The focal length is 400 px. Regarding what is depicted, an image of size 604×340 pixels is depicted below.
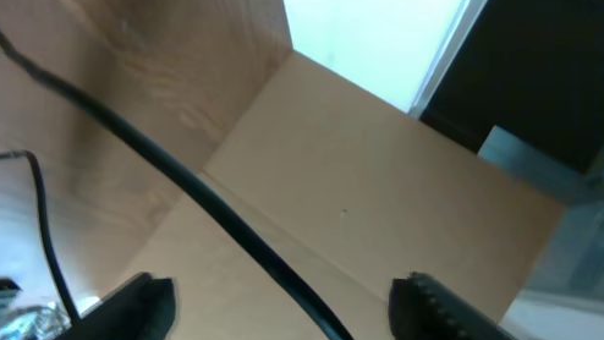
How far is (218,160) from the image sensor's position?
1016 millimetres

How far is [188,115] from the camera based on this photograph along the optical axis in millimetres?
805

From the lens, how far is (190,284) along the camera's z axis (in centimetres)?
95.5

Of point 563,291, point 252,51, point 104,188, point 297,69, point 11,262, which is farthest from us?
point 563,291

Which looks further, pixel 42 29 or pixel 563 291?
pixel 563 291

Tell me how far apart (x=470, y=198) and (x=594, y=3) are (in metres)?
0.609

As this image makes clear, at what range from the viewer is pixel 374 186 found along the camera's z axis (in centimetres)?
97.5

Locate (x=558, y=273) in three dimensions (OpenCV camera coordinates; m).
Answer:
(1.436, 0.579, 2.304)

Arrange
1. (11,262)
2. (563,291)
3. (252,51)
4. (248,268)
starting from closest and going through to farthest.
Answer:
(11,262) → (252,51) → (248,268) → (563,291)

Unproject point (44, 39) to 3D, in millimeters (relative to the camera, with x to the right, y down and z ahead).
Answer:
(-296, -150, 434)

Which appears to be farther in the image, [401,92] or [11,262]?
[401,92]

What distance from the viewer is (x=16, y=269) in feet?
2.059

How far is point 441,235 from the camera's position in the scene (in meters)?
0.938

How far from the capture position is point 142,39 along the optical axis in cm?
56.7

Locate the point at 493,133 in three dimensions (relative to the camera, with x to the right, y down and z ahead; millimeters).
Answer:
(462, -88, 978)

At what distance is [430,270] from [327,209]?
27.3 cm

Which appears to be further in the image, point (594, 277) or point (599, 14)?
point (594, 277)

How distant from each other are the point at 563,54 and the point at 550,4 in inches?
5.73

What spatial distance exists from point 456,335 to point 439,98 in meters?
0.999

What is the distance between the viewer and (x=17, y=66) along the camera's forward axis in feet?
1.397

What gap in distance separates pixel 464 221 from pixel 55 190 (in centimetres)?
83.4

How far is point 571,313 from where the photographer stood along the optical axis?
1877 millimetres

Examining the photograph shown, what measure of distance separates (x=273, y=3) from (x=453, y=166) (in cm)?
56.5
